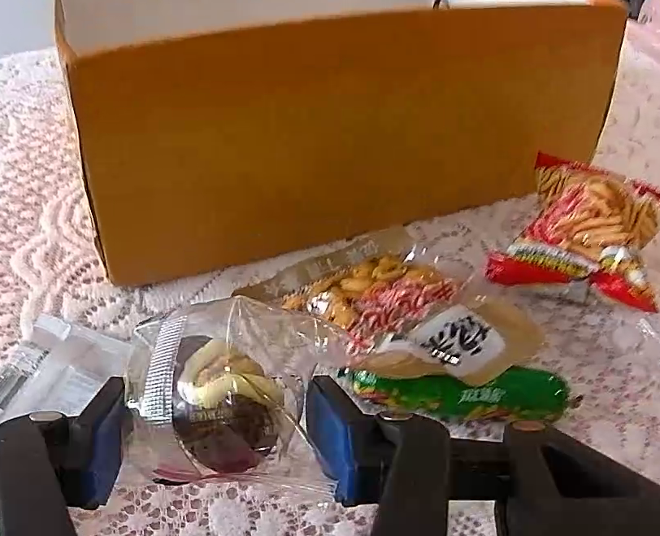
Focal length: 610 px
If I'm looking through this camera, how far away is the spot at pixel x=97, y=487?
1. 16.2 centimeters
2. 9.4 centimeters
2
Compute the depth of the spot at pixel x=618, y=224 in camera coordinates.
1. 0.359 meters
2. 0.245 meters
2
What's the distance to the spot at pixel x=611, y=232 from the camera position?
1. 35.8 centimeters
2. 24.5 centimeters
2
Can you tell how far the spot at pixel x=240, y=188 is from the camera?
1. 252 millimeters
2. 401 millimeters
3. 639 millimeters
1
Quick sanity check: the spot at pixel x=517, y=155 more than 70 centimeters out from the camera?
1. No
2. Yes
1
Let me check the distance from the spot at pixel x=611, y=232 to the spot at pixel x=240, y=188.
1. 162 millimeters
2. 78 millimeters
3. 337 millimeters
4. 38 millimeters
1
